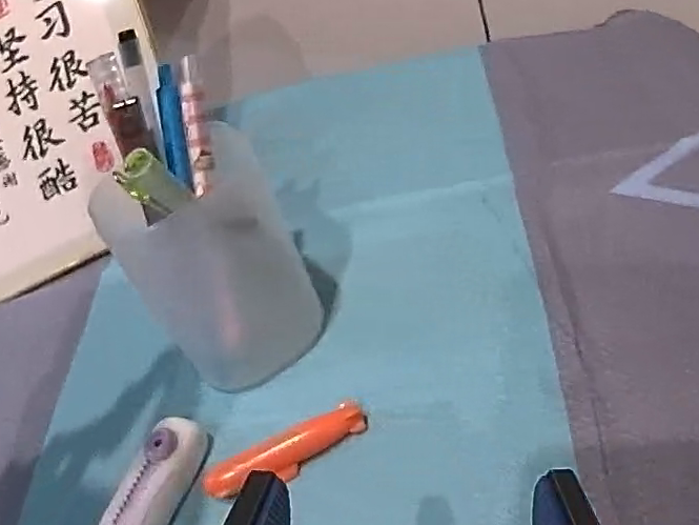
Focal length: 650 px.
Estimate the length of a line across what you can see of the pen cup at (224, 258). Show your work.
Actual span ≈ 6.5 cm
Endpoints: (142, 300), (286, 228)
Span in the image = sqrt((286 - 142)^2 + (300 - 228)^2) = 161 px
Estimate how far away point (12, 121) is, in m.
0.351
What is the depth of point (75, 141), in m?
0.363
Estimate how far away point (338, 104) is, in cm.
44.8
